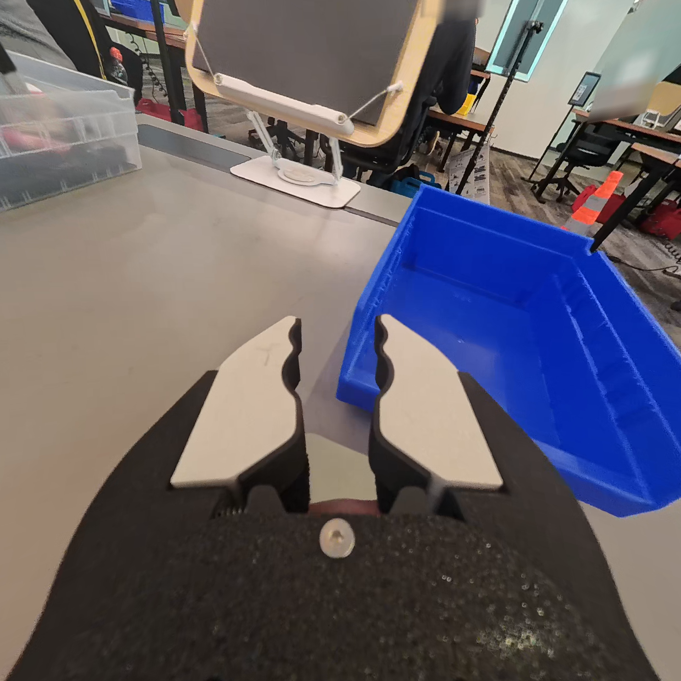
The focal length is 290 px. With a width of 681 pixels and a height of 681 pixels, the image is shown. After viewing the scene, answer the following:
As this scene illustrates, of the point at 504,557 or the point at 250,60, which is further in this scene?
the point at 250,60

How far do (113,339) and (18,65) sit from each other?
1.692 ft

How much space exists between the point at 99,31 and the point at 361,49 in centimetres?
138.2

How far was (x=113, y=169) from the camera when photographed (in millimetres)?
422

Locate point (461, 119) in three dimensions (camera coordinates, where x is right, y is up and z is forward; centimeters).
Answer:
(75.7, 137.8, 178.0)

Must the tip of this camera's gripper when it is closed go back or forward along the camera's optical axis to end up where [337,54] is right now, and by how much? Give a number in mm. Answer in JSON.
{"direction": "forward", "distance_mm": 244}

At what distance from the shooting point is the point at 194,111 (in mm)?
2190

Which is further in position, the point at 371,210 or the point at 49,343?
the point at 371,210

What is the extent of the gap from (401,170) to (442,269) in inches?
79.55

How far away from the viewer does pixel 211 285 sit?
12.03 inches

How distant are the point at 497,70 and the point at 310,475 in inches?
70.50

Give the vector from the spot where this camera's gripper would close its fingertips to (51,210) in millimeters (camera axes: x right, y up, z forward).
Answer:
(-343, 145, 197)

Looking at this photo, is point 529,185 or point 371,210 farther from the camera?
point 529,185

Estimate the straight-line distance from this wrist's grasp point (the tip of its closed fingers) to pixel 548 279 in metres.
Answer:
0.36

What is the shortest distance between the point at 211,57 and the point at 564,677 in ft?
2.05

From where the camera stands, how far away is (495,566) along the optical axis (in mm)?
46

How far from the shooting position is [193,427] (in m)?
0.07

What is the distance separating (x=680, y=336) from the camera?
6.050 ft

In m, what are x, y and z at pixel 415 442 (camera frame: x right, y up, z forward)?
(0.018, -0.025, 0.070)

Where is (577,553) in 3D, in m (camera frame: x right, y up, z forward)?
(0.042, -0.038, 0.051)

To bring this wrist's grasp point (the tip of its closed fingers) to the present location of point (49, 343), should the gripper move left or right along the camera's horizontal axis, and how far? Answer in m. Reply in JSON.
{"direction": "left", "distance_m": 0.225}

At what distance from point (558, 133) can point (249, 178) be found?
5.50 m

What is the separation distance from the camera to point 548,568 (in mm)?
49

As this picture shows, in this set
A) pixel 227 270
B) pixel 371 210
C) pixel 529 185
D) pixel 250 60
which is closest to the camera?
pixel 227 270

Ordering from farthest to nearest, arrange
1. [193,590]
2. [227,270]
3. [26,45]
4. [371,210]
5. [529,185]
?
[529,185] > [26,45] > [371,210] > [227,270] > [193,590]

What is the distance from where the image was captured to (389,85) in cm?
38.6

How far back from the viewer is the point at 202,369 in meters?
0.23
